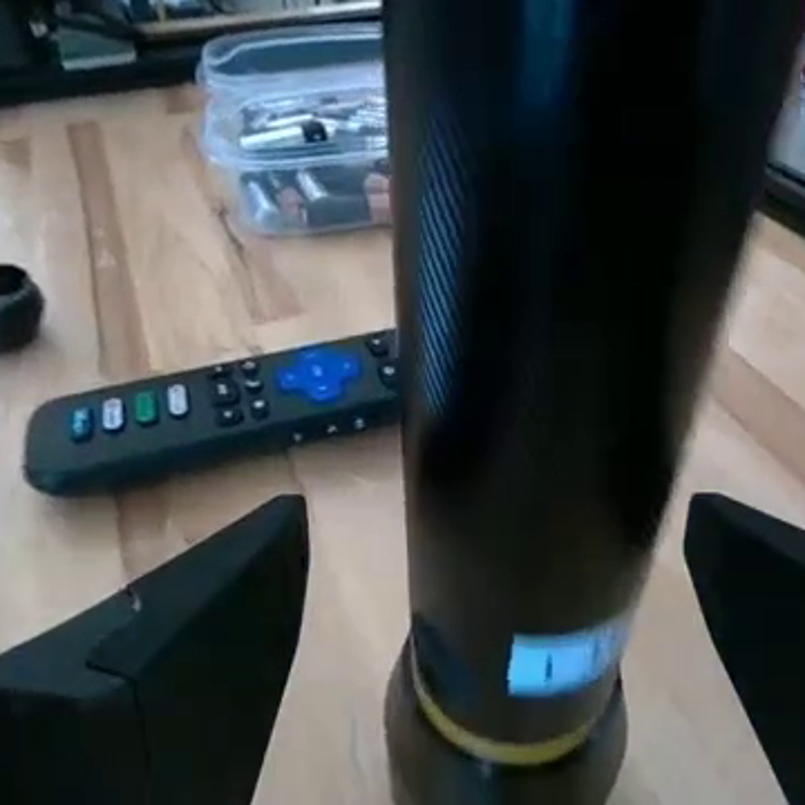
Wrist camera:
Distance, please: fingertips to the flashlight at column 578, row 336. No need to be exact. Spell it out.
five centimetres
